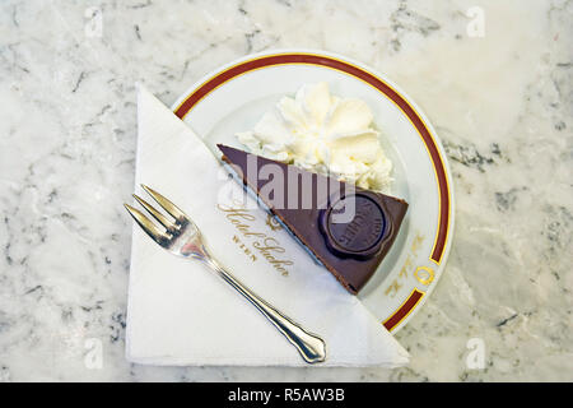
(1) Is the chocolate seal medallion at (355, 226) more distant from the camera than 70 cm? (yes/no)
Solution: no
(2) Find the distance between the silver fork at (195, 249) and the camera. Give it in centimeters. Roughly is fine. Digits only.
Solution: 40
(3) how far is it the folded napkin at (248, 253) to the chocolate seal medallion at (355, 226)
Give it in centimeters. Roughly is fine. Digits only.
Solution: 7
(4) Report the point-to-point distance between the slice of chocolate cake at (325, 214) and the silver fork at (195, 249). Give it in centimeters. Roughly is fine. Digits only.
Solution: 8
